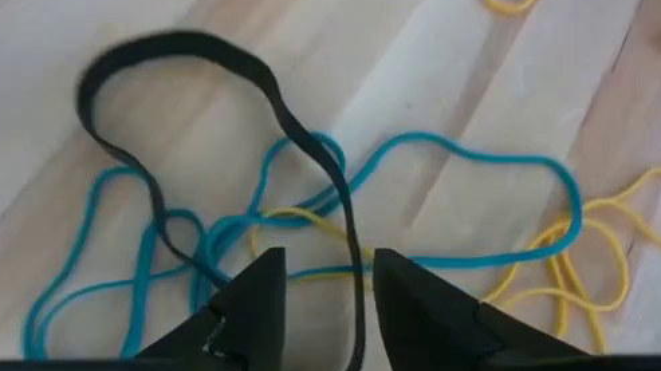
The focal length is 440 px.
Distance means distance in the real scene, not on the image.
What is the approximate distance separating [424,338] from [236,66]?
13.1 centimetres

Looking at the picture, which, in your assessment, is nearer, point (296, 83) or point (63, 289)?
point (63, 289)

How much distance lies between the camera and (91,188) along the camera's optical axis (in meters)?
0.15

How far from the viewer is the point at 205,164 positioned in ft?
0.52

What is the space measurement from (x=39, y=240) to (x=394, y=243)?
0.403 feet

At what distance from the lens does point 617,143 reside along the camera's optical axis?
0.20m

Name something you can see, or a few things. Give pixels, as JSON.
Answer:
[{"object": "black band", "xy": [223, 173]}]

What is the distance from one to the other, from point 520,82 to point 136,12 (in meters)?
0.17

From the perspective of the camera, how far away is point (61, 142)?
150 millimetres

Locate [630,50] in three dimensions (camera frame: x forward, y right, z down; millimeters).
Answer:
(223, 145, -66)

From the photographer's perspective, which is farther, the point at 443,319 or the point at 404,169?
the point at 404,169

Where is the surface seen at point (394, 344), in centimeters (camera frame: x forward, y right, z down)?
(9.2, 1.3, 3.4)

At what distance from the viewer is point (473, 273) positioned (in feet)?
0.54

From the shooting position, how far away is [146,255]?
0.465 ft

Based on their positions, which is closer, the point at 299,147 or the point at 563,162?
the point at 299,147

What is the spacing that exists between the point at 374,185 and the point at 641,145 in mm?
127

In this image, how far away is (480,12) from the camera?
0.695 ft

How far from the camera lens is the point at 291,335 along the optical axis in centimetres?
14.4
